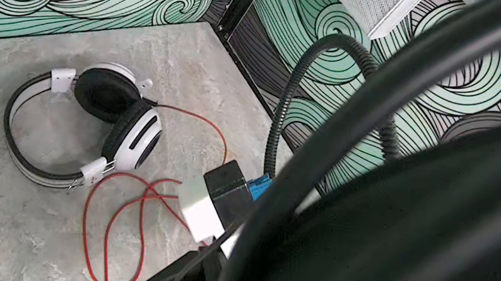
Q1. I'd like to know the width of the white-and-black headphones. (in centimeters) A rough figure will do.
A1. 21cm wide.

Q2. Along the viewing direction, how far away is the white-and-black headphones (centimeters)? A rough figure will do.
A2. 63cm from the camera.

